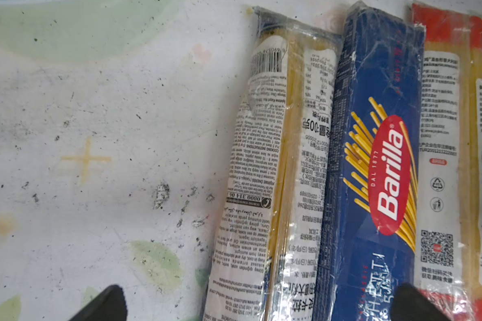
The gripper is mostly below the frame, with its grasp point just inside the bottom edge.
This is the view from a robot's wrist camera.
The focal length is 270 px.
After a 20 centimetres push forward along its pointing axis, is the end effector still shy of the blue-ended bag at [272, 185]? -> No.
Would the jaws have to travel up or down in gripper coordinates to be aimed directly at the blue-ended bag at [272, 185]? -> down
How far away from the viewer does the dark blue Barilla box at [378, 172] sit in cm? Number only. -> 20.1
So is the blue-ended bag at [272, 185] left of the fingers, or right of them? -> right
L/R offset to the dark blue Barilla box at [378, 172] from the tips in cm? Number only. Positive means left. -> -8.9
